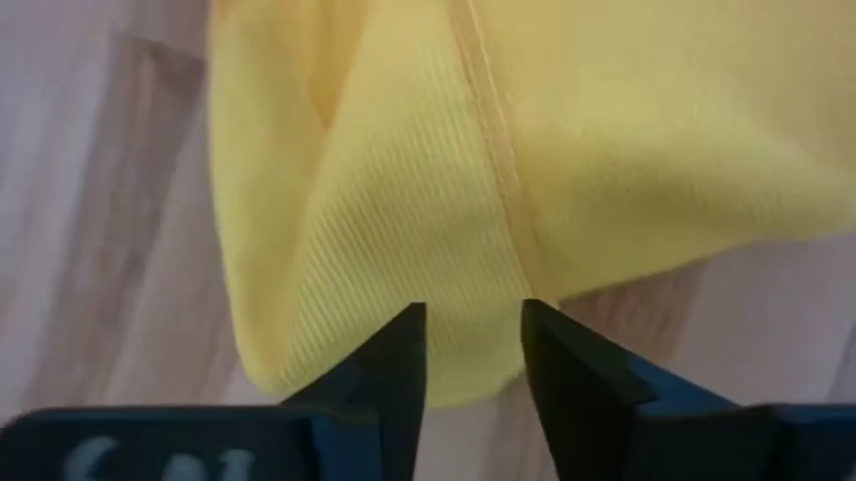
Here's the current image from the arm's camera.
The gripper, to aim squarely at the yellow towel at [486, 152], must move in the image up.
Along the tool axis, the yellow towel sits beyond the tool tip by 14 millimeters.
Lining my fingers up with the yellow towel takes a sideways move of 3 millimeters right.
